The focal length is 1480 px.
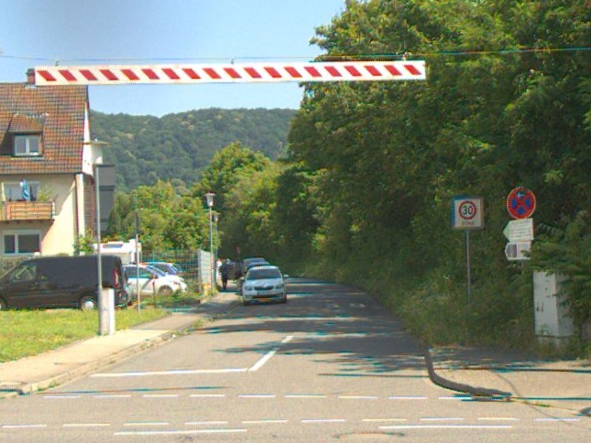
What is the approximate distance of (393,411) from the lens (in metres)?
18.5

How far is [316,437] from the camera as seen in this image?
15.3 metres

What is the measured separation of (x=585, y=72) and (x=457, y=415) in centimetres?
1159

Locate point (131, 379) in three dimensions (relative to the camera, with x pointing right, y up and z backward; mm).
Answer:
(-2660, -2454, -24096)

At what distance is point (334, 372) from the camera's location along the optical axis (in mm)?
24575

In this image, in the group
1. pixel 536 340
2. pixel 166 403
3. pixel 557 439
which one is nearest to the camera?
pixel 557 439

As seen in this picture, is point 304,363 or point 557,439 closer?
point 557,439

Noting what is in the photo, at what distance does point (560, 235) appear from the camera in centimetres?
2629

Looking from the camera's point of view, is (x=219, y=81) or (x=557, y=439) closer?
(x=557, y=439)

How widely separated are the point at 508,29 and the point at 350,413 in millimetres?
12894

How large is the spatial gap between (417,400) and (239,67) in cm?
504

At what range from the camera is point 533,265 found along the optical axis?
2555 cm

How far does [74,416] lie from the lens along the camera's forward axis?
18.3 meters

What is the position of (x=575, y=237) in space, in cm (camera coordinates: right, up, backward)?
(553, -30, -2902)

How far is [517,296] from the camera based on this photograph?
2799 centimetres

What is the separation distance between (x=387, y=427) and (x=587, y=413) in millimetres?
3501

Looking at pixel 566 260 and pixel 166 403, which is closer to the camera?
pixel 166 403

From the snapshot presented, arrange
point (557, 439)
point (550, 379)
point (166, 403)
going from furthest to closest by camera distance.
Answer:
1. point (550, 379)
2. point (166, 403)
3. point (557, 439)

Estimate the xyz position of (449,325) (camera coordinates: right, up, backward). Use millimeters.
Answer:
(3134, -2026, -30029)

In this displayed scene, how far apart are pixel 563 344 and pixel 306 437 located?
10.3 meters

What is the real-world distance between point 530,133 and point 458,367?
6410 mm

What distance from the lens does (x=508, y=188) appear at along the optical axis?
29.2m

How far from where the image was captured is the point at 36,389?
876 inches
